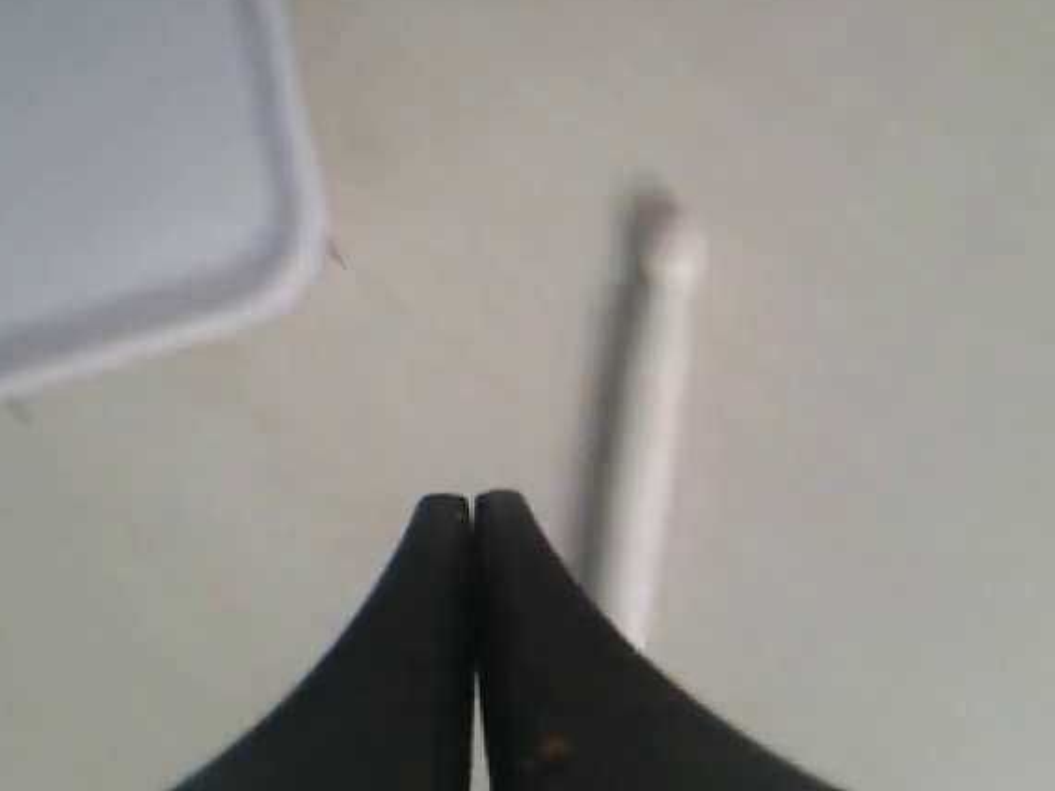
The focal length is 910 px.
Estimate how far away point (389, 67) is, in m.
0.25
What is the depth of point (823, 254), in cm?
22.6
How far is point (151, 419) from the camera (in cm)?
25.9
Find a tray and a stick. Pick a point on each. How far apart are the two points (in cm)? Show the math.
Tray: pixel (90, 179), depth ≈ 26.6 cm
Stick: pixel (652, 419), depth ≈ 23.2 cm
Difference in the image plane ≈ 16.8 cm
Depth difference = 26.6 - 23.2 = 3.4 cm
Straight-line distance = √(difference in the image plane² + depth difference²) = √(16.8² + 3.4²) = 17.1 cm
